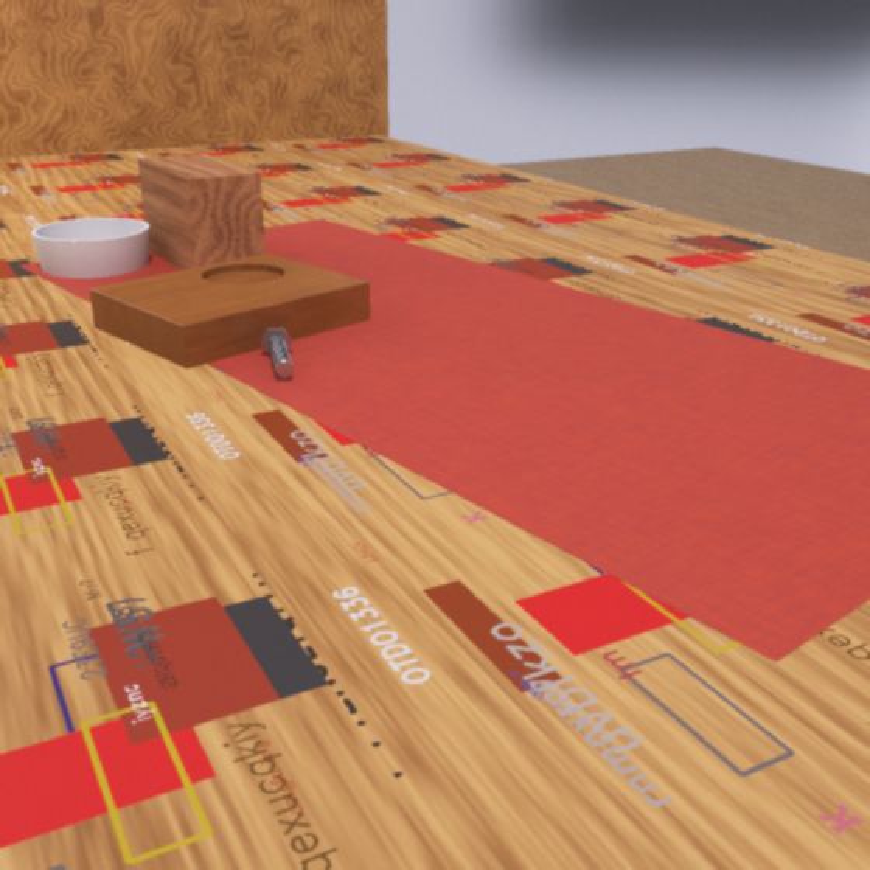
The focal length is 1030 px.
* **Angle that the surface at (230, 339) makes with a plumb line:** 0 degrees
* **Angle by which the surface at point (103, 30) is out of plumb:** 0 degrees
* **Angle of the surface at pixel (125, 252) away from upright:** 7 degrees
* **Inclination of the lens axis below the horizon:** 23 degrees
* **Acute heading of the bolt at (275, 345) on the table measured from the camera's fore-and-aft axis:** 13 degrees
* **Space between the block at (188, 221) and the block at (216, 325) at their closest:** 4.0 centimeters
